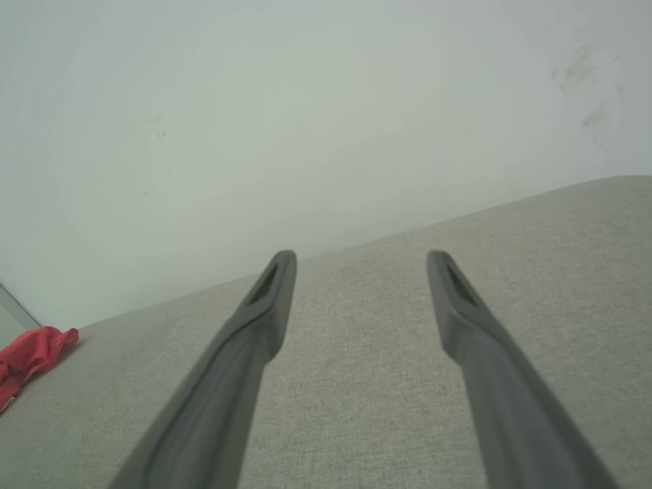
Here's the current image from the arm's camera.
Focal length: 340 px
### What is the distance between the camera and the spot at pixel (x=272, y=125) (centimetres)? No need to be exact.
62

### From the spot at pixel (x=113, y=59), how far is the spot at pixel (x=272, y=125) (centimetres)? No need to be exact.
30

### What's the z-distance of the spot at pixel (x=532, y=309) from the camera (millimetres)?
259

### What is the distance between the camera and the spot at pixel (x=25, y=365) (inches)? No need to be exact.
20

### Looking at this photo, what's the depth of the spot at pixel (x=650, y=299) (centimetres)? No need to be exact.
22

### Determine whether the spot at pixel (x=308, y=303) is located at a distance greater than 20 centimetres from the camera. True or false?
True

